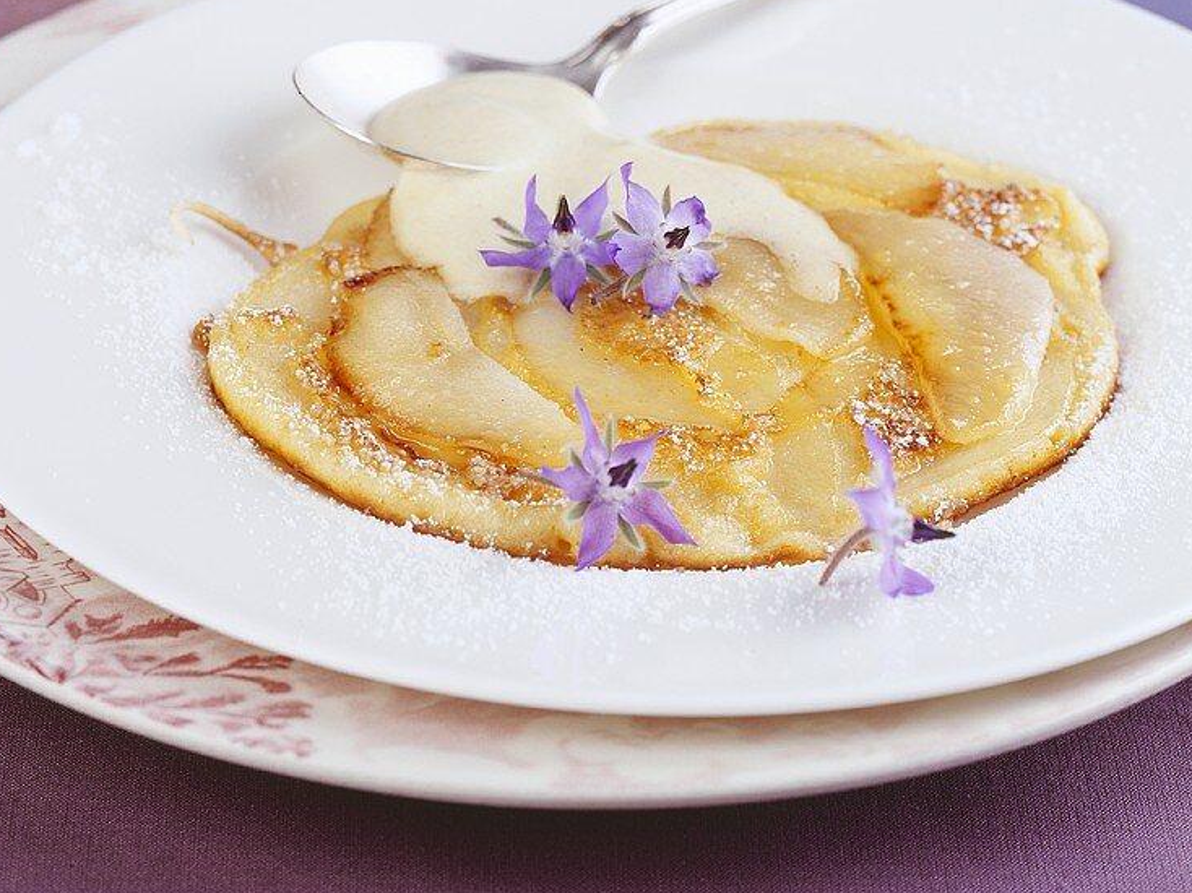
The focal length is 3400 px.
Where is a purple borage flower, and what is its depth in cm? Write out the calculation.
Pixel: (613, 492)
Edge pixels: (574, 393), (640, 551)
Size in pixels = sqrt((640 - 574)^2 + (551 - 393)^2) = 171 px
True size: about 2.4 cm
Distance = focal length * true size / size in pixels = 3400 * 2.4 / 171 = 47.7 cm
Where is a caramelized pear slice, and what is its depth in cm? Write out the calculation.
Pixel: (816, 159)
Edge pixels: (660, 135), (937, 184)
Size in pixels = sqrt((937 - 660)^2 + (184 - 135)^2) = 281 px
True size: about 4.9 cm
Distance = focal length * true size / size in pixels = 3400 * 4.9 / 281 = 59.3 cm
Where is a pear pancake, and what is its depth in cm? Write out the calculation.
Pixel: (700, 372)
Edge pixels: (228, 408), (1108, 322)
Size in pixels = sqrt((1108 - 228)^2 + (408 - 322)^2) = 884 px
True size: about 13.7 cm
Distance = focal length * true size / size in pixels = 3400 * 13.7 / 884 = 52.7 cm
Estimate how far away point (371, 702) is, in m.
0.472
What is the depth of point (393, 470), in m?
0.505
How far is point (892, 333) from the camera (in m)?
0.540
